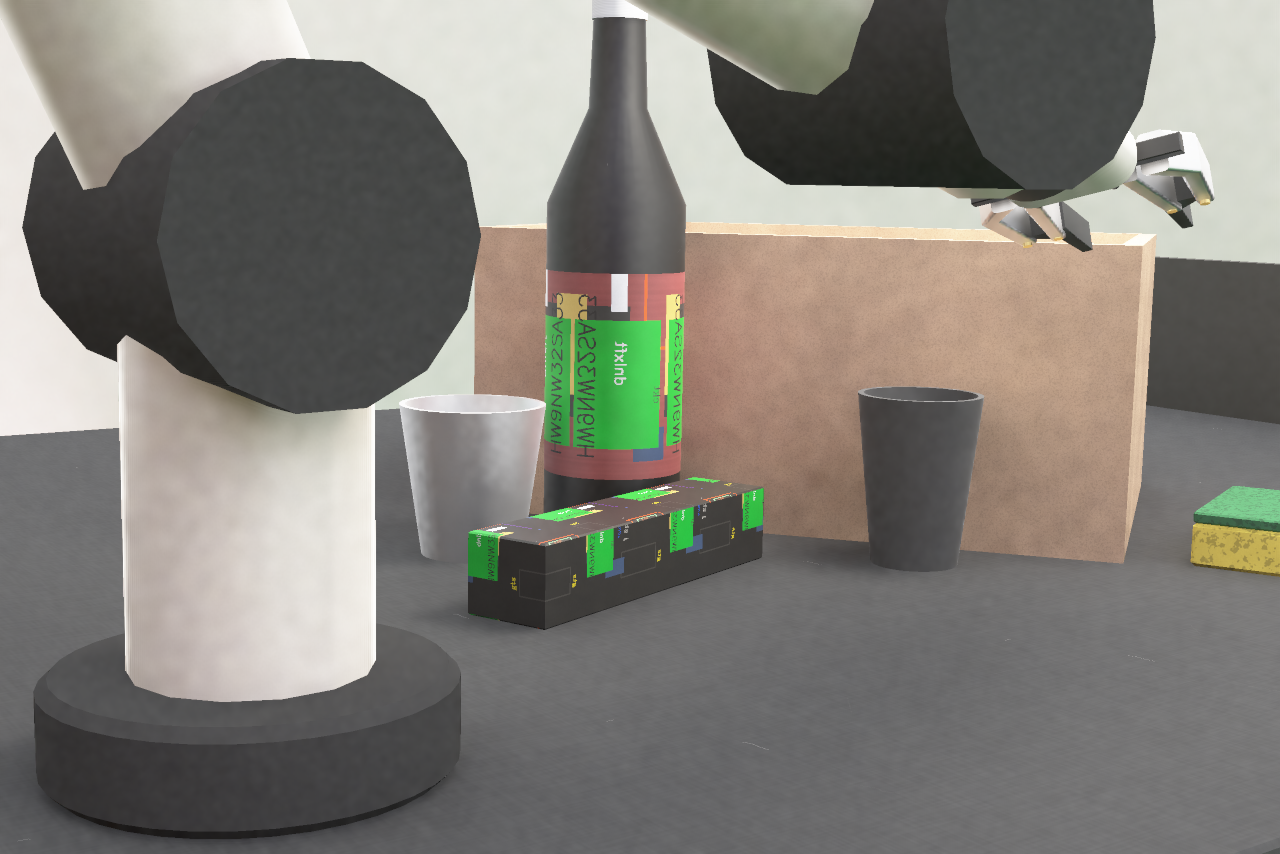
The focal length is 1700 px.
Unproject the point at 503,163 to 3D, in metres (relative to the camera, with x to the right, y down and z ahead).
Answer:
(-0.352, -0.680, 4.380)

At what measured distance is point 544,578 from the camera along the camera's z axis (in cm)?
75.1

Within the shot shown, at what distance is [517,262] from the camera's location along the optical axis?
999 millimetres

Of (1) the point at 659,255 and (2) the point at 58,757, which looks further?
(1) the point at 659,255

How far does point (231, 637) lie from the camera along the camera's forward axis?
1.731 feet

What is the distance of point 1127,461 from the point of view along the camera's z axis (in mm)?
904

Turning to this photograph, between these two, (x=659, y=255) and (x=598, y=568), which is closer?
(x=598, y=568)

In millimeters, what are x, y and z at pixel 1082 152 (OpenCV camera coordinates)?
(148, -92, 569)

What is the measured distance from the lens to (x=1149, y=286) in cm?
105.1

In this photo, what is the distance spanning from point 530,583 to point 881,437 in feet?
0.723

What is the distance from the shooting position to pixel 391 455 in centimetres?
122.0

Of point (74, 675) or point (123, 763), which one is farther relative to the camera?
point (74, 675)

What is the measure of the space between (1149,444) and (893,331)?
1.606ft

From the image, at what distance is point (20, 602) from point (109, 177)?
345 millimetres

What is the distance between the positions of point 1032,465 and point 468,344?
144.03 inches

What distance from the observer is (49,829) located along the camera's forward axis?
516 mm

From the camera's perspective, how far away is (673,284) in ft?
2.984
